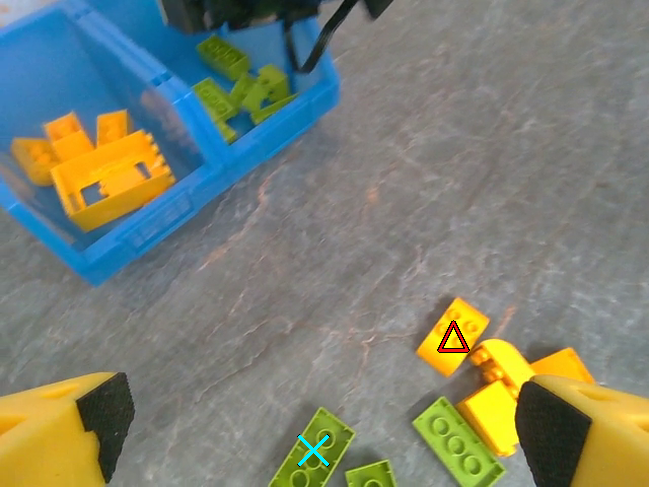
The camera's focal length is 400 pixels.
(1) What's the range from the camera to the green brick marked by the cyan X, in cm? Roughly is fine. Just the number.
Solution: 28
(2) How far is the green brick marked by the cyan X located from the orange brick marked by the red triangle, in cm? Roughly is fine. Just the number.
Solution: 14
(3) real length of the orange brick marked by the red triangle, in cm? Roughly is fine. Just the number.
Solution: 6
